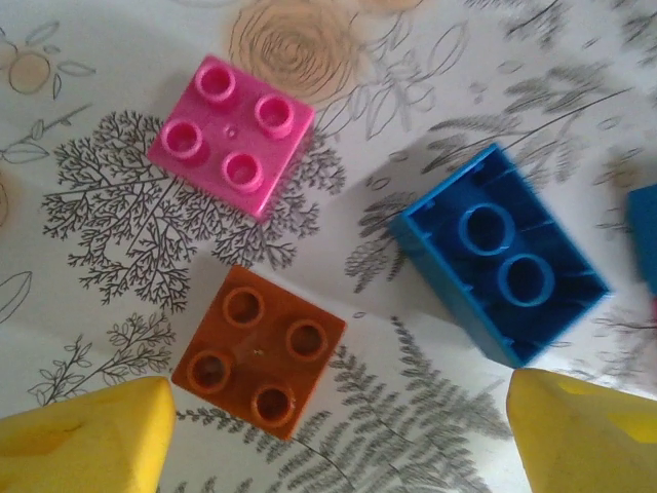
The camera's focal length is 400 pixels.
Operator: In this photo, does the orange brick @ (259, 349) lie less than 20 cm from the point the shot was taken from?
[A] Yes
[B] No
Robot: A
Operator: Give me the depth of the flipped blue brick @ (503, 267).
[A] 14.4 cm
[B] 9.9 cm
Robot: B
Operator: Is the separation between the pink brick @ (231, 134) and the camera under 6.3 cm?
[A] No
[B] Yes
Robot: A
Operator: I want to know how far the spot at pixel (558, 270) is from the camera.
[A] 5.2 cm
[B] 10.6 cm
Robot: B
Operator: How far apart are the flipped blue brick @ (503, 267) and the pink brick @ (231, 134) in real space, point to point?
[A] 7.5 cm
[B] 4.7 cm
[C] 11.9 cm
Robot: A
